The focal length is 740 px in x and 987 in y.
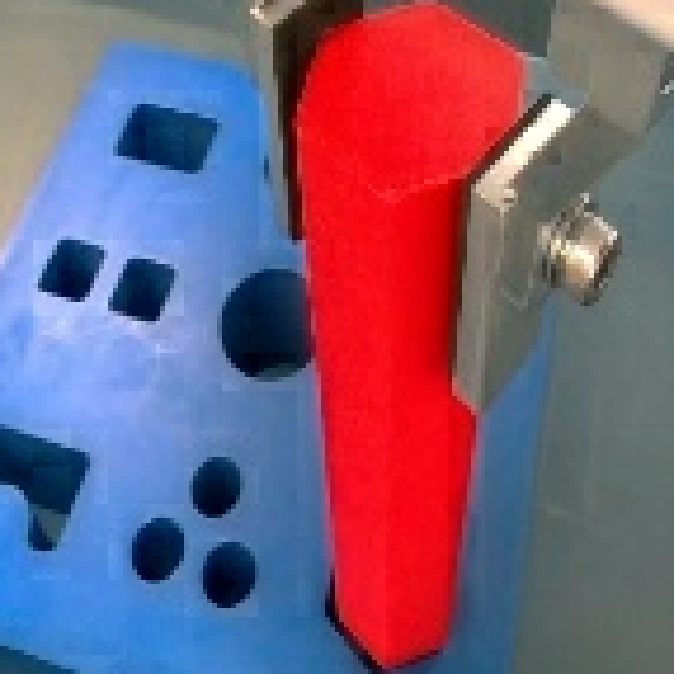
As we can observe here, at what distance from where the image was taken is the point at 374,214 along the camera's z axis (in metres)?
0.118

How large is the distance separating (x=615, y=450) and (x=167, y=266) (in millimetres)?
204

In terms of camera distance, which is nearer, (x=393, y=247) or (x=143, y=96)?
(x=393, y=247)

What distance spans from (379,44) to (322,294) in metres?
0.035

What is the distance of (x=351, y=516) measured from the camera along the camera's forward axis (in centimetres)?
17.8

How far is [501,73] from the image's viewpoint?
0.128 m

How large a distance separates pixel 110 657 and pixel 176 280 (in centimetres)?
12.1

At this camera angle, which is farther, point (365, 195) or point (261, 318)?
point (261, 318)

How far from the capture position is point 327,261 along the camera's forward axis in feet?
0.447

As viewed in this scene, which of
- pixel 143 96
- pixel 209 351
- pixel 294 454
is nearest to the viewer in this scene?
pixel 294 454

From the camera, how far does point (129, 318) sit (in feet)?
0.982

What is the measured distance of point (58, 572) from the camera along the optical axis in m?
0.248

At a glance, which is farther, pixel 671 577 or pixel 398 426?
pixel 671 577

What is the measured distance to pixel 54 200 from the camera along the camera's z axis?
1.083ft

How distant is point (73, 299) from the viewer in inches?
13.12

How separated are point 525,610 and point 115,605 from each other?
0.519 ft

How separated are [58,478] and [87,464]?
21mm

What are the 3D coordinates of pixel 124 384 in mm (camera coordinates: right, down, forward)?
(-81, 14, 285)

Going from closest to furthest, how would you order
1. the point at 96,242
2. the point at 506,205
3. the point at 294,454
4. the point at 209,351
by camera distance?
1. the point at 506,205
2. the point at 294,454
3. the point at 209,351
4. the point at 96,242

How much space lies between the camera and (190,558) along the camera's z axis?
9.81 inches

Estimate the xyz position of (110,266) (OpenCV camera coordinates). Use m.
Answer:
(-0.094, -0.021, 0.313)

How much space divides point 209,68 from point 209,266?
3.79 inches

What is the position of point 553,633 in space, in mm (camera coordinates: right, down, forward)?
(87, 89, 284)
